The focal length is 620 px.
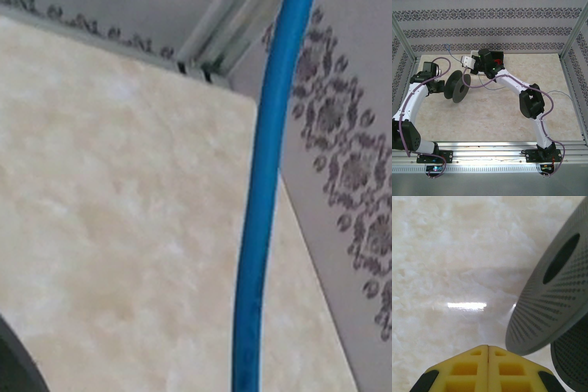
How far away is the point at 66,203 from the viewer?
400 mm

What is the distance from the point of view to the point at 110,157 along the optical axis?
1.472 ft

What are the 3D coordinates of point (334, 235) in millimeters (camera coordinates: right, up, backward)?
(110, -32, -485)

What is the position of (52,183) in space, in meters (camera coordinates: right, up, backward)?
(-0.091, 0.007, -0.403)

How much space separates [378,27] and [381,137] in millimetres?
89

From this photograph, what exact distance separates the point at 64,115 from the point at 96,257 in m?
0.119

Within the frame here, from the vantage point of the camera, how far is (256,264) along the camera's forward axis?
0.197 feet

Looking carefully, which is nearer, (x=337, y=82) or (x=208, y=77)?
(x=337, y=82)

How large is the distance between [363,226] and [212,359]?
0.537 feet

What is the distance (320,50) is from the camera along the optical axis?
0.537 m

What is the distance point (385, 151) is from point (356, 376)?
0.170 meters

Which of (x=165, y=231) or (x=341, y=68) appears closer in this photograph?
(x=165, y=231)

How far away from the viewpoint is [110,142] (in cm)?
45.8

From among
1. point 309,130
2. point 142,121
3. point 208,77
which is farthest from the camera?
point 208,77

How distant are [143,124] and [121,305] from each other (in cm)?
17.0

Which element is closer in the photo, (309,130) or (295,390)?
(295,390)

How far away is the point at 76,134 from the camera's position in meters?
0.444

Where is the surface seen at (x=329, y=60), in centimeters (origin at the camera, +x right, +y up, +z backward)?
(11.3, 11.3, -52.6)

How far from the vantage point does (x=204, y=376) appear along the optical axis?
370 mm

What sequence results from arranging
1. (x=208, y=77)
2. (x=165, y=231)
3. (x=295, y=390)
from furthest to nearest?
(x=208, y=77)
(x=165, y=231)
(x=295, y=390)

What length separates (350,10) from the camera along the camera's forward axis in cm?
51.6

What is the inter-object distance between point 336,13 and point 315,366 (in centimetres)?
29.4

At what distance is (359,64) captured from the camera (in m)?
0.497
